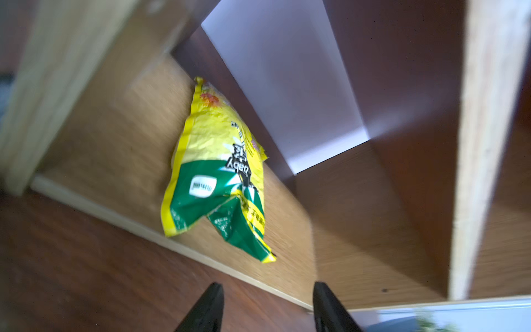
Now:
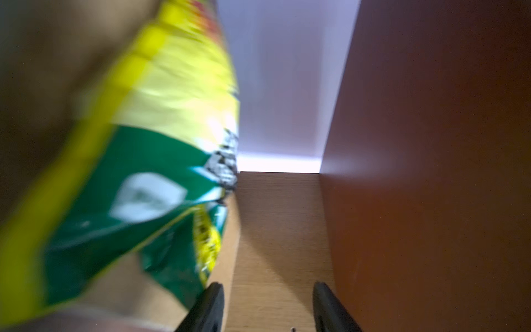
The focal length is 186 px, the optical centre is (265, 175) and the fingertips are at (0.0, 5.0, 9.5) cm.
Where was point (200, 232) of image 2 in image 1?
[244, 206]
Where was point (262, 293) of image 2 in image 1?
[345, 265]
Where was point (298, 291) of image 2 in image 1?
[380, 255]
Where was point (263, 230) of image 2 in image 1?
[330, 213]
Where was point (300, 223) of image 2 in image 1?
[364, 192]
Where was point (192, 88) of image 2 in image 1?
[209, 134]
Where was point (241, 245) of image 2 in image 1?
[314, 232]
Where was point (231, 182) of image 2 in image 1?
[245, 170]
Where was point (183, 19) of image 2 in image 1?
[199, 106]
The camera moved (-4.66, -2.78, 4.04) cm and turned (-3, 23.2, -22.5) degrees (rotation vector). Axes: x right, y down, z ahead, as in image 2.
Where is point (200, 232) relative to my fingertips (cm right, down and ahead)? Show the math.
In image 1: (244, 206)
Lens distortion: small
With the camera's turn undone = (244, 206) rotated by (3, -23.2, 22.5) degrees = (151, 172)
Parallax in y = 172 - 232 = -60 px
Pixels from centre = 172 - 175 = -3 px
Depth = (focal length · move down - pixels from centre · move ahead) / parallax = (186 · (-2.78) - (-3) · 4.04) / (-60) = (-517.08 - (-12.12)) / (-60) = -504.96 / (-60) = 8.4 cm
Right of the camera ≈ -2.9 cm
Down from the camera ≈ 2.4 cm
From the fingertips = (right, down, depth) - fingertips = (-2.9, 2.4, 8.4) - (0.0, 5.0, 9.5) = (-2.9, -2.6, -1.1) cm
If I closed now, would that point be between the fingertips? no
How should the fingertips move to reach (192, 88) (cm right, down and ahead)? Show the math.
In image 1: (209, 134)
Lens distortion: small
With the camera's turn undone = (209, 134) rotated by (3, -23.2, 22.5) degrees = (140, 74)
Parallax in x = 140 - 192 = -52 px
Pixels from centre = 140 - 265 = -125 px
Depth = (focal length · move right - pixels from centre · move ahead) / parallax = (186 · (-4.66) - (-125) · 4.04) / (-52) = (-866.76 - (-505)) / (-52) = -361.76 / (-52) = 7.0 cm
Right of the camera ≈ -2.7 cm
Down from the camera ≈ -3.0 cm
From the fingertips = (right, down, depth) - fingertips = (-2.7, -3.0, 7.0) - (0.0, 5.0, 9.5) = (-2.7, -8.0, -2.5) cm
If I closed now, would that point be between the fingertips? no
